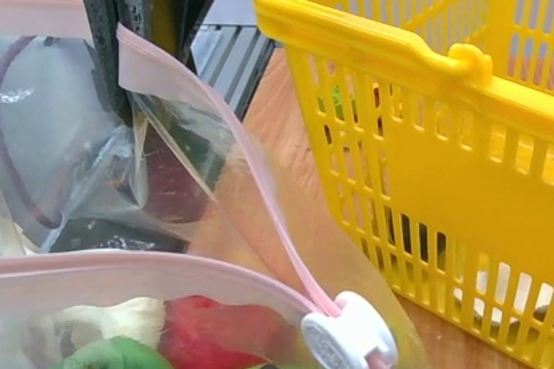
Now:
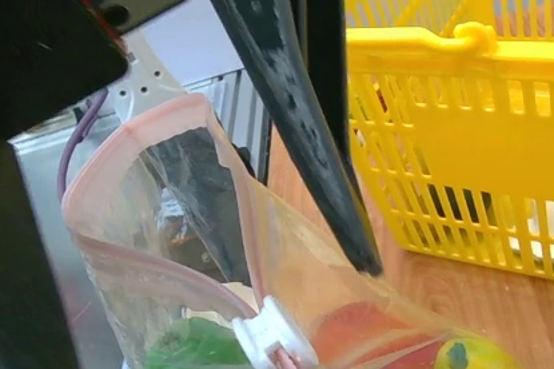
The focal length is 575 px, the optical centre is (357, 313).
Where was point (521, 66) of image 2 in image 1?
[510, 111]
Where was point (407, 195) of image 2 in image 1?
[361, 211]
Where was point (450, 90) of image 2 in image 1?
[431, 113]
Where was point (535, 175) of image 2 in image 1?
[498, 232]
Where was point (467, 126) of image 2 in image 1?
[440, 158]
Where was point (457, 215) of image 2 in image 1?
[407, 248]
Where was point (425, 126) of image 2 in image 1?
[395, 143]
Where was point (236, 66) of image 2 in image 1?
[237, 21]
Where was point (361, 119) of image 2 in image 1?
[332, 115]
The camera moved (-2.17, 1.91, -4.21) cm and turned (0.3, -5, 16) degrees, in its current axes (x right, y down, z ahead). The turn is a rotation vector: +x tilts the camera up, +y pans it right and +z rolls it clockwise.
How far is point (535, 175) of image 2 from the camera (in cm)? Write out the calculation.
Same point in image 1: (498, 232)
Lens distortion: small
With the camera's turn undone = (498, 232) rotated by (-0.3, 5, -16) degrees = (523, 190)
Parallax in y = 190 - 175 = 15 px
Pixels from centre = 190 - 313 = -123 px
Depth = (focal length · move down - pixels from centre · move ahead) / parallax = (575 · 1.91 - (-123) · (-4.21)) / 15 = (1098.25 - 517.83) / 15 = 580.42 / 15 = 38.7 cm
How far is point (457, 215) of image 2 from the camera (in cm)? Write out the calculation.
Same point in image 1: (407, 248)
Lens distortion: small
With the camera's turn undone = (407, 248) rotated by (-0.3, 5, -16) degrees = (438, 232)
Parallax in x = 438 - 457 = -19 px
Pixels from centre = 438 - 357 = 81 px
Depth = (focal length · move right - pixels from centre · move ahead) / parallax = (575 · (-2.17) - 81 · (-4.21)) / (-19) = (-1247.75 - (-341.01)) / (-19) = -906.74 / (-19) = 47.7 cm
